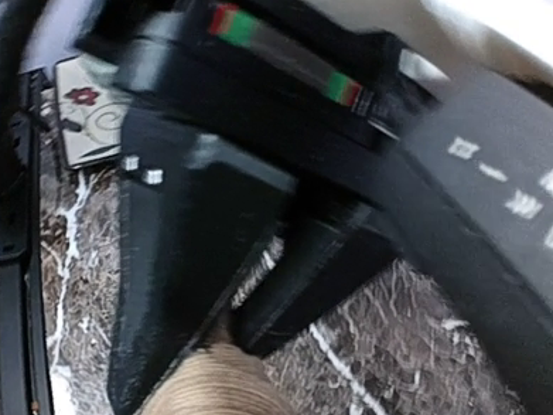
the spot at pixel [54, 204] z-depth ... 42 cm
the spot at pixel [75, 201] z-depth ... 42 cm
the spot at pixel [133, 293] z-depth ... 10 cm
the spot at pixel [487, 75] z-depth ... 5 cm
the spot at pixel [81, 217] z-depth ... 41 cm
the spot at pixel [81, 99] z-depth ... 50 cm
